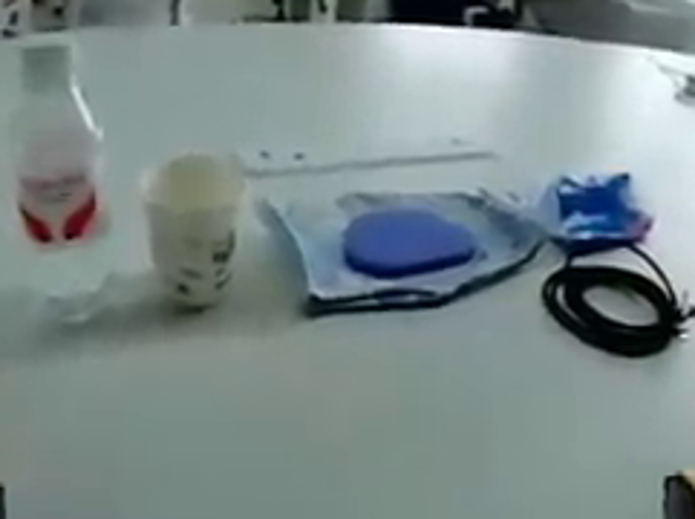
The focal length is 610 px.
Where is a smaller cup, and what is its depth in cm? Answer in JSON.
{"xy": [209, 240], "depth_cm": 36.3}
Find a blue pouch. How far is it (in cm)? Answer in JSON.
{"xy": [387, 232], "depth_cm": 47.4}
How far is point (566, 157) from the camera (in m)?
0.694
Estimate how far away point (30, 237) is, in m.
0.331
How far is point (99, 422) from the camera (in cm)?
30.3
